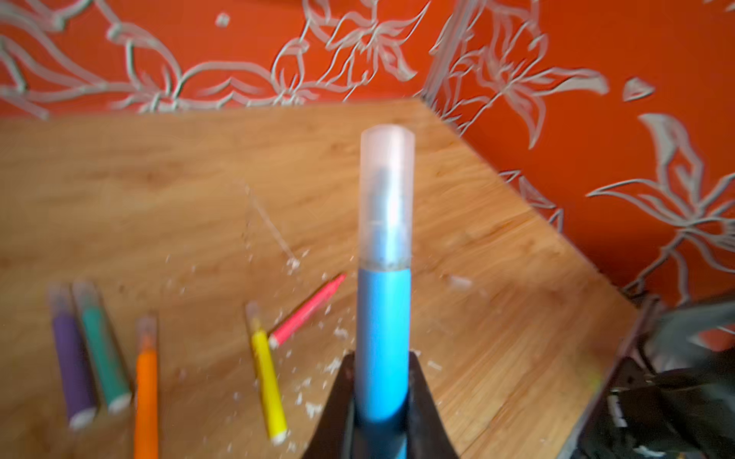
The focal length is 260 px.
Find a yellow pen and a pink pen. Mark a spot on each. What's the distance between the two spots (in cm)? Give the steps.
Yellow pen: pixel (258, 338), depth: about 28.3 cm
Pink pen: pixel (281, 333), depth: about 29.2 cm
Offset across the image: about 2.2 cm
Depth offset = 29.2 - 28.3 = 0.9 cm
Straight-line distance = sqrt(offset across the image^2 + depth offset^2) = sqrt(2.2^2 + 0.9^2) = 2.4 cm
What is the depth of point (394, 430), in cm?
6.4
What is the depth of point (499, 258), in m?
0.477
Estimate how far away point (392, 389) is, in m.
0.068
